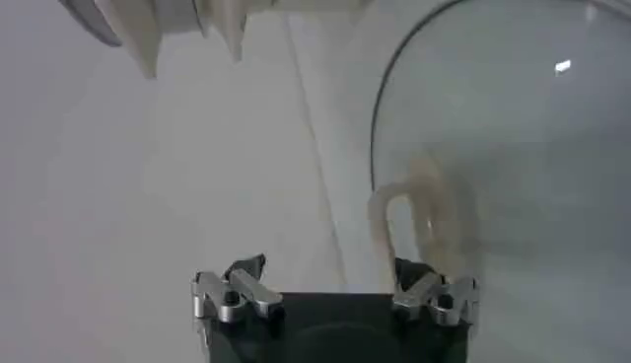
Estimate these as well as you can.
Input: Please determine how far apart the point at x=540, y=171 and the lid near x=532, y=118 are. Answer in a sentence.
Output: My estimate is 0.029 m.
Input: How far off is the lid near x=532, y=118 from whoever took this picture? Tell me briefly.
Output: Approximately 0.171 m.
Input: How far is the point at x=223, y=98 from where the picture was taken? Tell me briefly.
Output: Close to 0.544 m.
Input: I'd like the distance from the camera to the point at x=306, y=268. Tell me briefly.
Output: Roughly 0.569 m.
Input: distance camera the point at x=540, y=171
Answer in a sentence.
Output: It's roughly 0.174 m from the lens.
